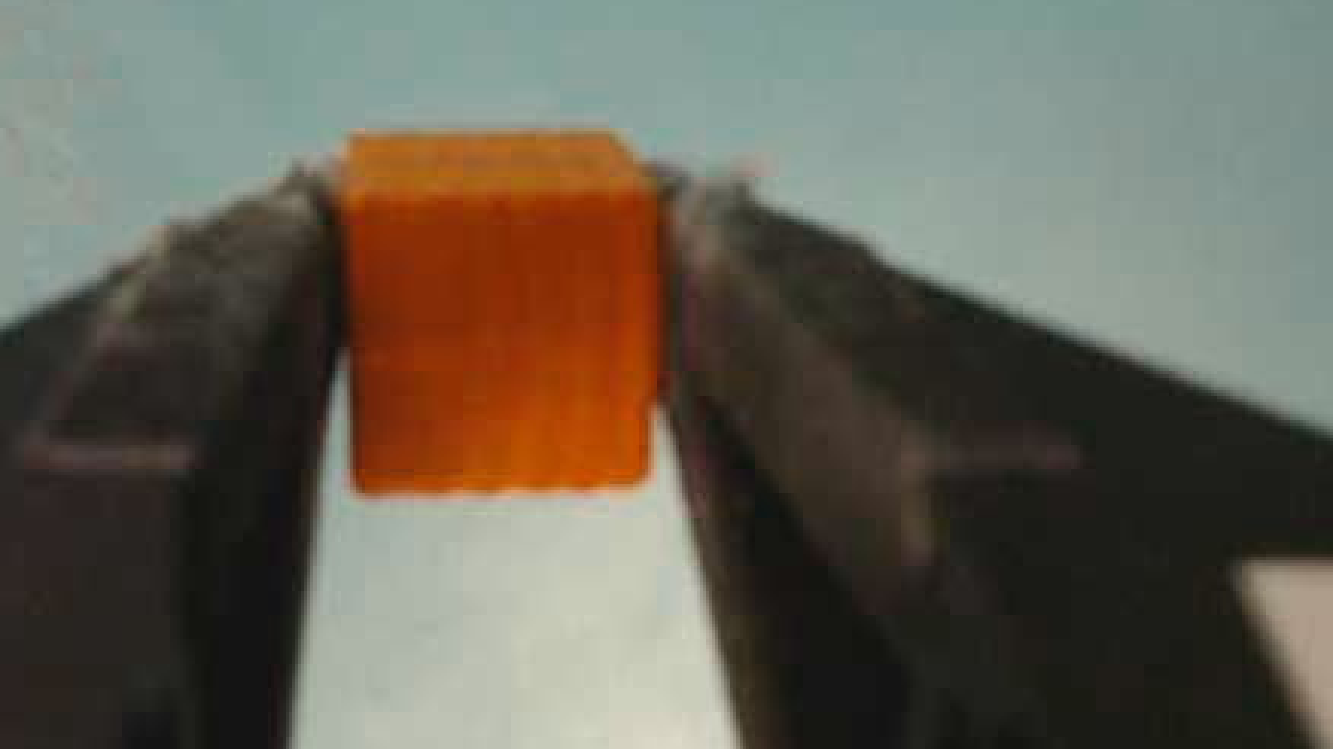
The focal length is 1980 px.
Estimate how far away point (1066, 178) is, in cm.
37.3
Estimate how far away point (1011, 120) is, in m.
0.371
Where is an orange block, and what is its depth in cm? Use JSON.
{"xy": [500, 309], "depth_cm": 14.0}
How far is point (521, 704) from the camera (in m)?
0.376
